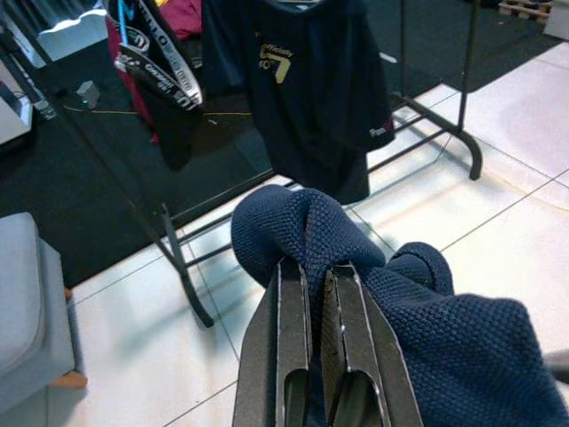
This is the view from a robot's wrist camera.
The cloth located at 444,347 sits 8 centimeters from the camera.
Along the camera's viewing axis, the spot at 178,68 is 60 centimeters out.
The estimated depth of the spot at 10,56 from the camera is 57 centimeters.
